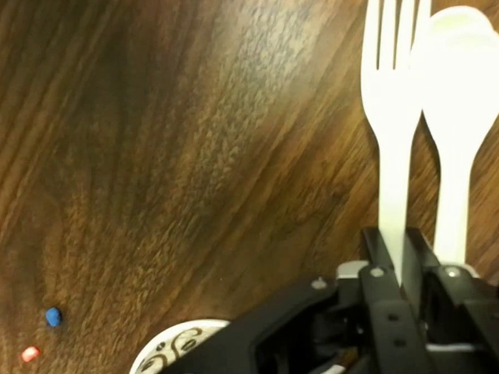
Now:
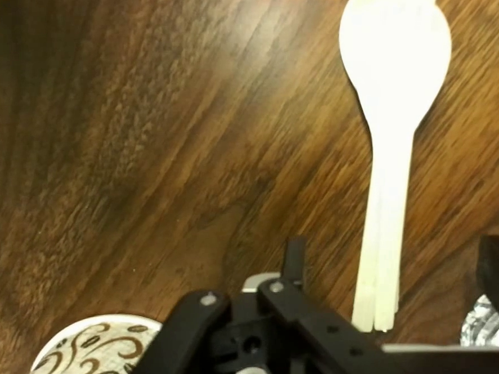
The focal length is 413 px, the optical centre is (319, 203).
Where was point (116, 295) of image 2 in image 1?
[205, 302]
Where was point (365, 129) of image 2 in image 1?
[431, 145]
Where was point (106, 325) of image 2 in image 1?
[198, 330]
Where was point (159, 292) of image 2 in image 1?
[242, 298]
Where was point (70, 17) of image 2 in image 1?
[167, 56]
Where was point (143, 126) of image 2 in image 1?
[230, 150]
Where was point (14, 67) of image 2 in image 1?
[118, 102]
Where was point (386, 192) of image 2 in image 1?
[451, 201]
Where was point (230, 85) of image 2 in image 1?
[309, 110]
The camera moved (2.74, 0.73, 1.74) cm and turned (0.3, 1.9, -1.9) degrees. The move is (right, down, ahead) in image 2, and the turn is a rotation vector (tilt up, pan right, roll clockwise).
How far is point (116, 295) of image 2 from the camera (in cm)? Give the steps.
Same point in image 1: (205, 302)
Lens distortion: small
Without the rotation = (205, 302) rotated by (-0.3, -1.9, 1.9) degrees = (187, 301)
Parallax in x = 187 - 116 = 71 px
Pixels from centre = 187 - 319 = -132 px
Depth = (focal length * move right - pixels from centre * move ahead) / parallax = (413 * 2.74 - (-132) * 1.74) / 71 = (1131.62 - (-229.68)) / 71 = 1361.3 / 71 = 19.2 cm
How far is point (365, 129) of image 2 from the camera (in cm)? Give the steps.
Same point in image 1: (431, 145)
Lens distortion: small
Without the rotation = (431, 145) rotated by (-0.3, -1.9, 1.9) degrees = (418, 151)
Parallax in x = 418 - 365 = 53 px
Pixels from centre = 418 - 319 = 99 px
Depth = (focal length * move right - pixels from centre * move ahead) / parallax = (413 * 2.74 - 99 * 1.74) / 53 = (1131.62 - 172.26) / 53 = 959.36 / 53 = 18.1 cm
